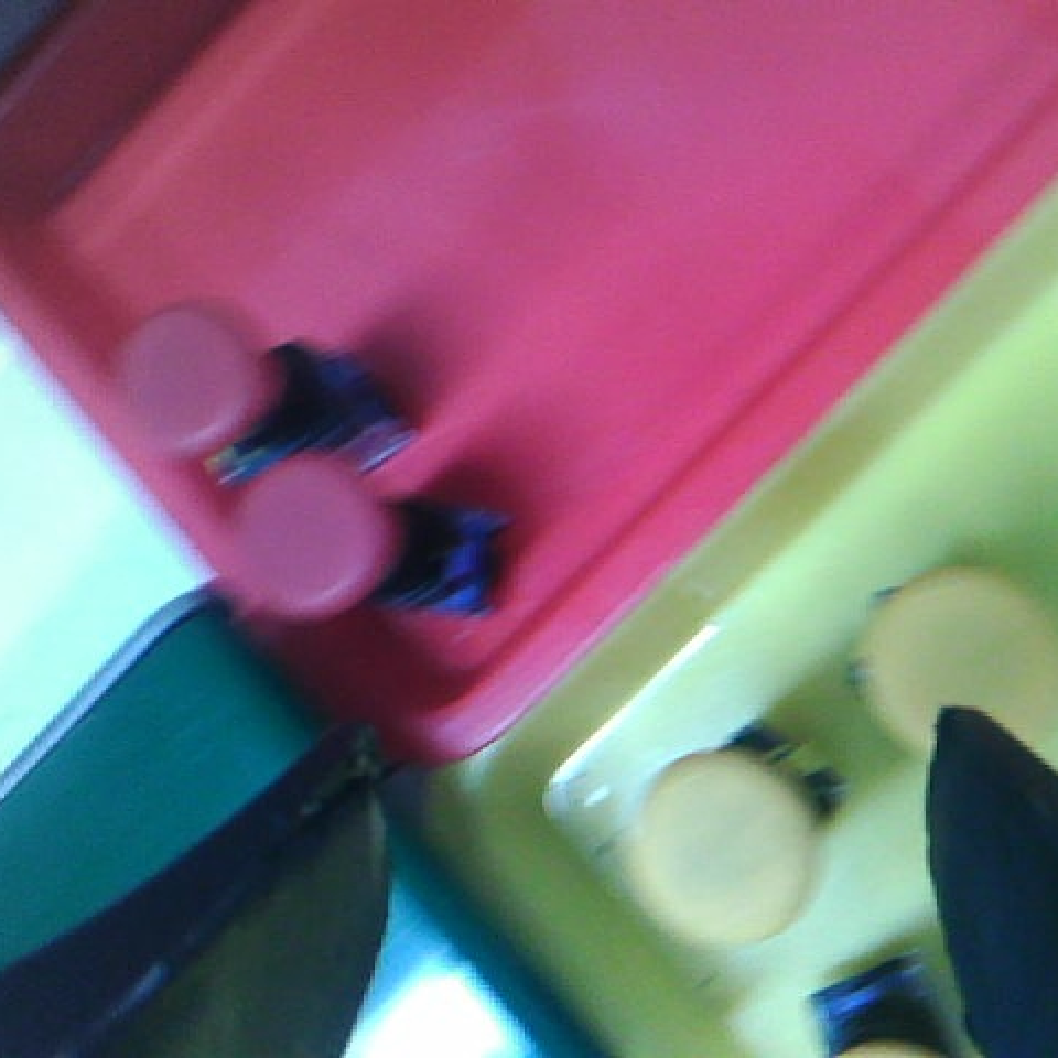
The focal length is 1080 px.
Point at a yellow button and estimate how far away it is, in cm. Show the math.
Pixel: (724, 843)
Endpoints: (681, 937), (767, 766)
Span in pixels = √((767 − 681)² + (937 − 766)²) = 191 px
Real span ≈ 3.8 cm
Distance = focal length × real span / span in pixels = 1080 × 3.8 / 191 = 21.5 cm
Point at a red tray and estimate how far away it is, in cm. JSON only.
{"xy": [620, 236], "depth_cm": 31.9}
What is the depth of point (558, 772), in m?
0.303
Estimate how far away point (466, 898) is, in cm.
24.5
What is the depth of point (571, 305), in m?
0.320
